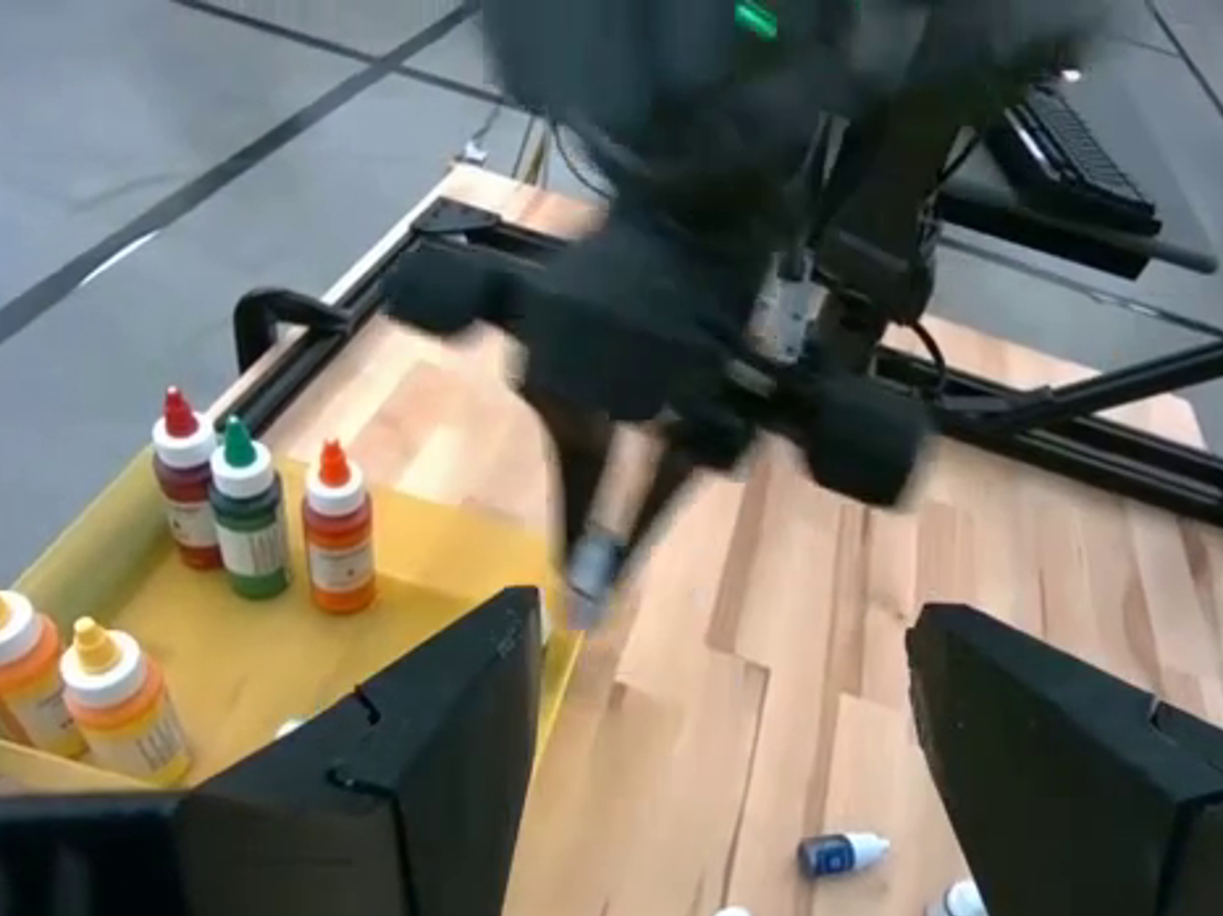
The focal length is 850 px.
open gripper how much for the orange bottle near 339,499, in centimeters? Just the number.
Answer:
3.2
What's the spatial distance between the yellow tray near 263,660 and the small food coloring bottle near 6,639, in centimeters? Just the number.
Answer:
13.5
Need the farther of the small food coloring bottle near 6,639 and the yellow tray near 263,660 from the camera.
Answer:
yellow tray
